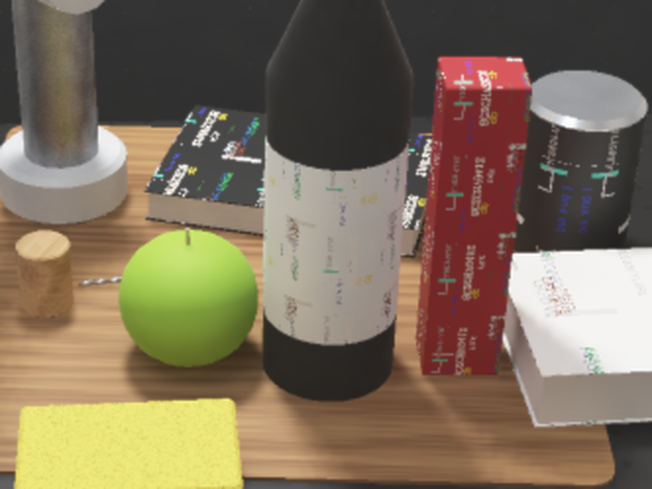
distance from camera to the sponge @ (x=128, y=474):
79 cm
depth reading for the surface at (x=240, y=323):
89 cm
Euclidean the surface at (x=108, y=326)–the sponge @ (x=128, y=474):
18 cm
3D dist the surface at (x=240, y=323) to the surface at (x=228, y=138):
24 cm
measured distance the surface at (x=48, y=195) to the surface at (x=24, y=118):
5 cm
